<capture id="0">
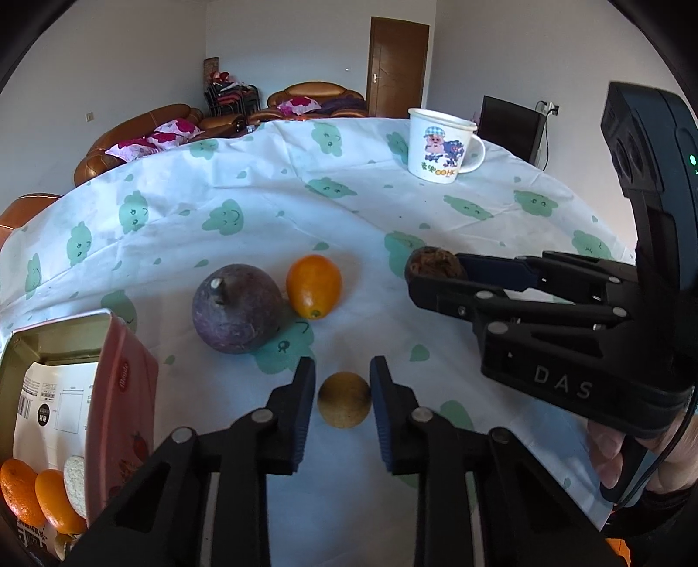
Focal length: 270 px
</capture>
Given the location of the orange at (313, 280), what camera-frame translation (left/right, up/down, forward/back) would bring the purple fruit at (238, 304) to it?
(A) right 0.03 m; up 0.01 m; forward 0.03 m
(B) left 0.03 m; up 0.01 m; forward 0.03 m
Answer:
(A)
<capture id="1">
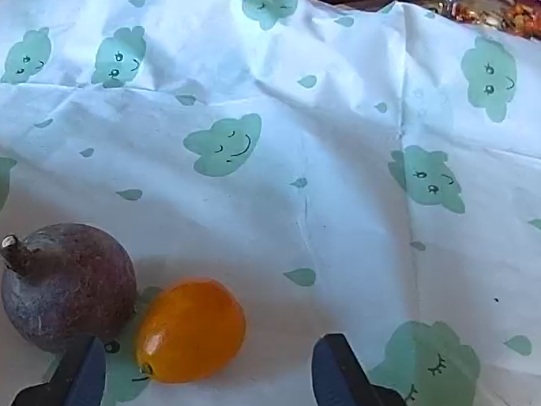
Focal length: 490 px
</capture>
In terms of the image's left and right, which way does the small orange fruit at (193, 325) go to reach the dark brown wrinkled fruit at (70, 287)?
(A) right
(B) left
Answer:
(B)
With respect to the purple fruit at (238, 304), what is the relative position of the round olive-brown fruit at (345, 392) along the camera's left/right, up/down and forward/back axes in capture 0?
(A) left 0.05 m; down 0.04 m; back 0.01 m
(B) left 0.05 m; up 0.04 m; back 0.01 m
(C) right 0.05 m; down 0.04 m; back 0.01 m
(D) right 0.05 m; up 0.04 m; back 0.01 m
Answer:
(C)
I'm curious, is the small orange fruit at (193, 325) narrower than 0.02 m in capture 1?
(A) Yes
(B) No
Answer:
(B)
